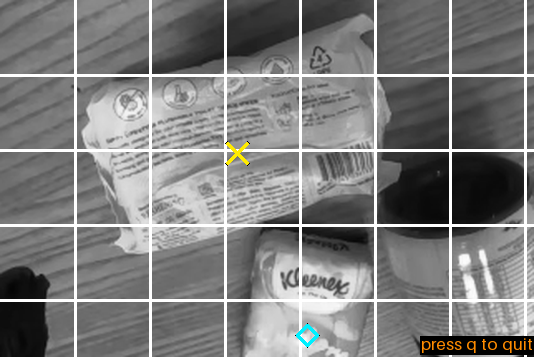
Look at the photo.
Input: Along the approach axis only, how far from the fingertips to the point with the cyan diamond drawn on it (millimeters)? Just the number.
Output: 101
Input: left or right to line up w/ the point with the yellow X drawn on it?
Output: left
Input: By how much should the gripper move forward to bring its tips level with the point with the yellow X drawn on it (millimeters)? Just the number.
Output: 118
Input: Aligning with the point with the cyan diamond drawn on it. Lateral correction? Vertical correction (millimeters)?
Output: left: 10 and down: 122
